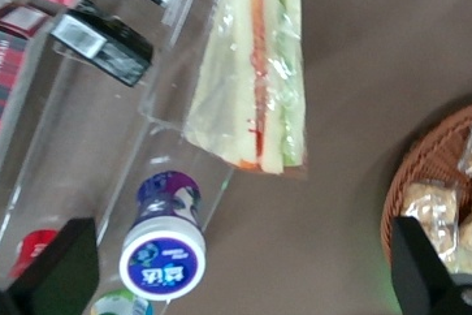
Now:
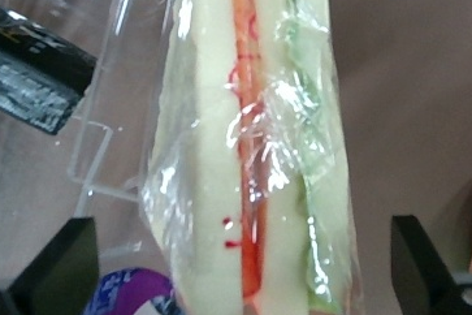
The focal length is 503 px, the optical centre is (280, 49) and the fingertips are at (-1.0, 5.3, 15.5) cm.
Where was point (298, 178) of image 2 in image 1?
[282, 107]
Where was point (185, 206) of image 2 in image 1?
[228, 113]
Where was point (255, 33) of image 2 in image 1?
[263, 36]
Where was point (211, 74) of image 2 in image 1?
[242, 55]
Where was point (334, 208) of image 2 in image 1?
[298, 121]
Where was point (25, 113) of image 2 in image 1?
[117, 72]
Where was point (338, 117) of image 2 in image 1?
[302, 82]
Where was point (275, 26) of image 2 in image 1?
[273, 33]
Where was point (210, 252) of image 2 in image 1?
[241, 131]
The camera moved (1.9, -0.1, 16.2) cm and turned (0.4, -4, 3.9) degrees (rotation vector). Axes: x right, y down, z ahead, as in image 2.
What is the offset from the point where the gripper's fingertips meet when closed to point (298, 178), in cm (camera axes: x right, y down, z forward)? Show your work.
Match in image 1: (282, 107)
Lens distortion: small
With the camera's turn undone = (282, 107) rotated by (-0.4, 4, -3.9) degrees = (321, 109)
Shift in y = 109 - 178 = -69 px
Pixels from centre = 109 - 49 = 60 px
Depth = (focal length * move down - pixels from centre * move ahead) / shift = (503 * (-0.1) - 60 * 16.2) / (-69) = (-50.3 - 972) / (-69) = -1022.3 / (-69) = 14.8 cm
Right of the camera = (x - centre x) * depth / focal length = (298 - 280) * 14.8 / 503 = 0.5 cm
Down from the camera = (y - centre y) * depth / focal length = (178 - 49) * 14.8 / 503 = 3.8 cm
Offset = (right, down, depth) - fingertips = (0.5, 3.8, 14.8) - (-1.0, 5.3, 15.5) = (1.5, -1.5, -0.7) cm
Between the fingers? maybe
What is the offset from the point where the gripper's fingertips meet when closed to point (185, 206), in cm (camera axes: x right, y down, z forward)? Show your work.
Match in image 1: (228, 113)
Lens distortion: small
With the camera's turn undone = (228, 113) rotated by (-0.4, 4, -3.9) degrees = (268, 118)
Shift in y = 118 - 206 = -88 px
Pixels from centre = 118 - 49 = 69 px
Depth = (focal length * move down - pixels from centre * move ahead) / shift = (503 * (-0.1) - 69 * 16.2) / (-88) = (-50.3 - 1117.8) / (-88) = -1168.1 / (-88) = 13.3 cm
Right of the camera = (x - centre x) * depth / focal length = (185 - 280) * 13.3 / 503 = -2.5 cm
Down from the camera = (y - centre y) * depth / focal length = (206 - 49) * 13.3 / 503 = 4.2 cm
Offset = (right, down, depth) - fingertips = (-2.5, 4.2, 13.3) - (-1.0, 5.3, 15.5) = (-1.5, -1.1, -2.2) cm
Between the fingers? maybe
